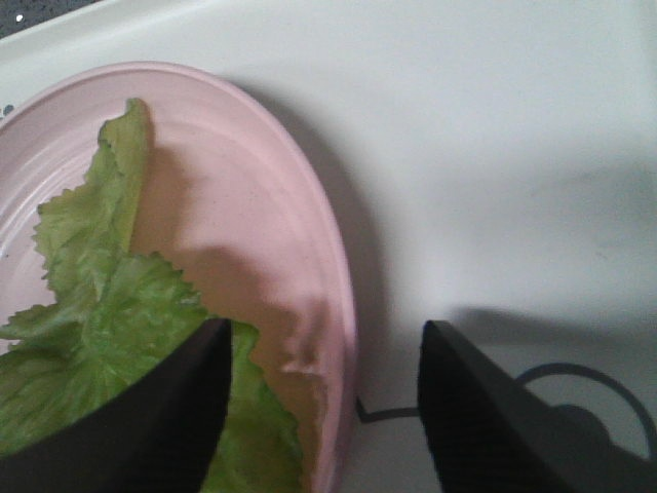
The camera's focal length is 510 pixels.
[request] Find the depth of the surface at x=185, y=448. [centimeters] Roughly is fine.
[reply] 8 cm.
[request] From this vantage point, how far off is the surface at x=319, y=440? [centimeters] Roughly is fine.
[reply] 13 cm.
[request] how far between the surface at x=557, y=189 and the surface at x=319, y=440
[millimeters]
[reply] 90 mm.
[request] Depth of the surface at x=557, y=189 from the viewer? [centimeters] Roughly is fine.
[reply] 13 cm.
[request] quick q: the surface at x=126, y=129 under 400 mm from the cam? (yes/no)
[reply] Yes.
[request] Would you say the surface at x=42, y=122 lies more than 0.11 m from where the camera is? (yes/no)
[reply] Yes.
